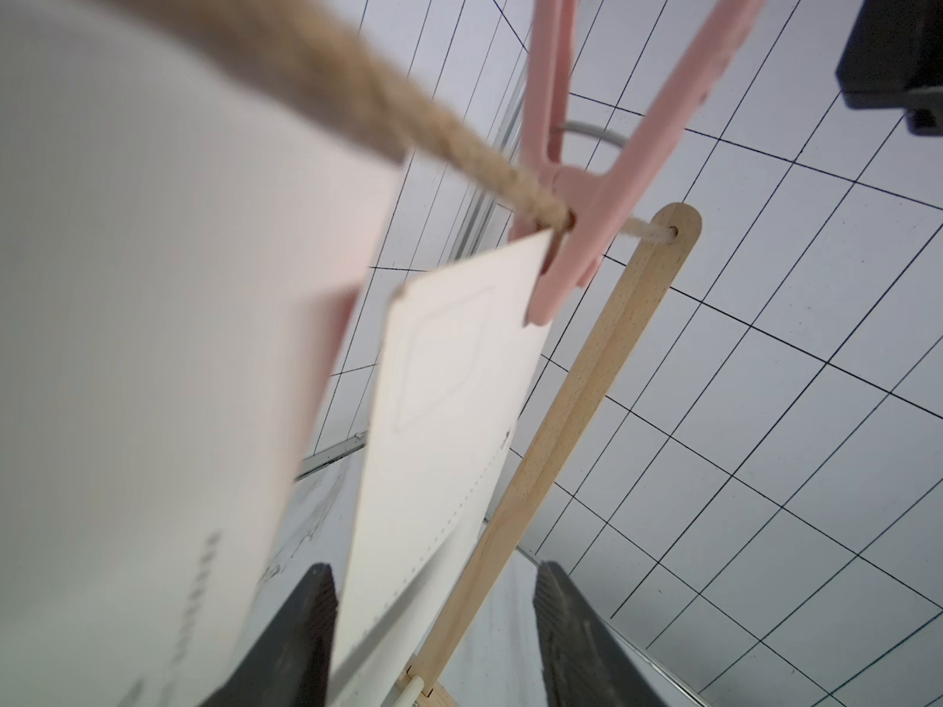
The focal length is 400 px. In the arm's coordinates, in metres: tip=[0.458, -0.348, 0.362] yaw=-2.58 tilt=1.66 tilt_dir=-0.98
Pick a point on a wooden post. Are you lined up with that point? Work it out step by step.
Wooden post: at (656, 261)
Going straight down, the gripper lands at: (423, 578)
Gap right in the image ≈ 0.112 m
Gap up in the image ≈ 0.162 m
Image right, in the arm's axes = (cos(yaw), sin(yaw)) = (cos(-2.58), sin(-2.58)) = (-0.846, -0.533)
Image up, in the arm's axes = (-sin(yaw), cos(yaw)) = (0.533, -0.846)
Move = gap right · image right + gap up · image up = 0.112 · (-0.846, -0.533) + 0.162 · (0.533, -0.846) = (-0.008, -0.197) m
Goal = tip + move = (0.458, -0.348) + (-0.008, -0.197) = (0.450, -0.545) m
Distance to move = √((-0.008)² + (-0.197)²) = 0.197 m
Lined up (within 0.02 m)? 0.197 ≥ 0.02, so no
